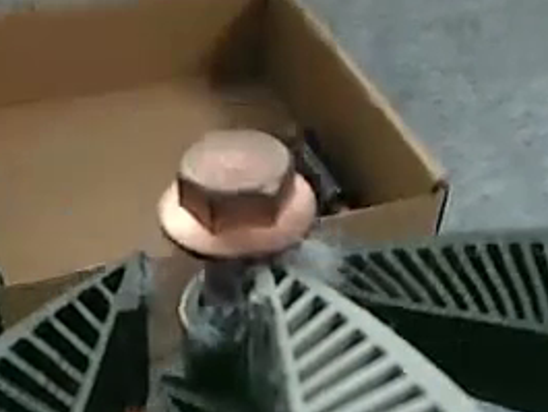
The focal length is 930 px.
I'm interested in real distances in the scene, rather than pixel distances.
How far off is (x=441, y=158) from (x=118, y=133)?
0.14m

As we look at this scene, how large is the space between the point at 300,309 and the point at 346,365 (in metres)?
0.01

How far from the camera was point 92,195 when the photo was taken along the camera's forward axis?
366 mm

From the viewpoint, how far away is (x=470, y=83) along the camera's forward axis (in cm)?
44.9

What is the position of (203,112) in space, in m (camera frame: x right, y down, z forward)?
(-0.031, -0.042, 0.414)

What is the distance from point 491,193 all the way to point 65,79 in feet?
0.61

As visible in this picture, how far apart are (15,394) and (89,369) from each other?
1.0 cm

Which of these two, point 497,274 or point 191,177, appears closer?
point 191,177

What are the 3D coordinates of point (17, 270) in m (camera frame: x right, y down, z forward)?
(-0.092, 0.023, 0.331)

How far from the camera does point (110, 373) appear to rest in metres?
0.11

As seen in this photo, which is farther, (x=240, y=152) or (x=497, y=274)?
(x=497, y=274)

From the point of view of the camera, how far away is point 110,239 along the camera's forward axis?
347 mm

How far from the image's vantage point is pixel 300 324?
11.1cm

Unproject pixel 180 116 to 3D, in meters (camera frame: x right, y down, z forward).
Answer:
(-0.041, -0.039, 0.410)

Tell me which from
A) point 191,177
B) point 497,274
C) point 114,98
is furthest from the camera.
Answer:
point 114,98

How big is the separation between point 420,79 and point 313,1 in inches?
3.48

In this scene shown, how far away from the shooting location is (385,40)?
47.4cm

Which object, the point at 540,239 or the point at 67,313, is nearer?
the point at 67,313

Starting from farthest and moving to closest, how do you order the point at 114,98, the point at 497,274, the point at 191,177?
the point at 114,98
the point at 497,274
the point at 191,177

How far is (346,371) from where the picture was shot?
0.10m

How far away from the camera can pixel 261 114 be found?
0.42m

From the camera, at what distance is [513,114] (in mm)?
431

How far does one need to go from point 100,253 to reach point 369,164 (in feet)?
0.35
